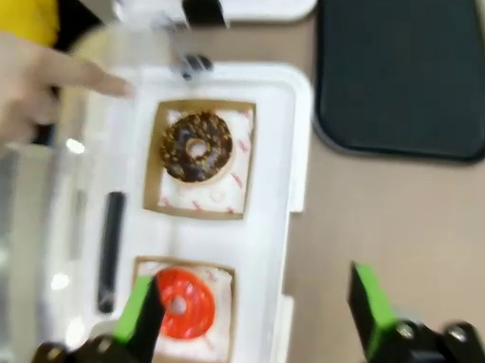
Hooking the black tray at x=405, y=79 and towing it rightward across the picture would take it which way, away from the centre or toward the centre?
away from the centre
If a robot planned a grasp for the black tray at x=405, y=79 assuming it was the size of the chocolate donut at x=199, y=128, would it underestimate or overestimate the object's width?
underestimate
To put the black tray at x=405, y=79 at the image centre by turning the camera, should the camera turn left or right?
right
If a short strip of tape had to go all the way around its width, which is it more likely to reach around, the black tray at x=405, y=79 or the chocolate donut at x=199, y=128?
the chocolate donut
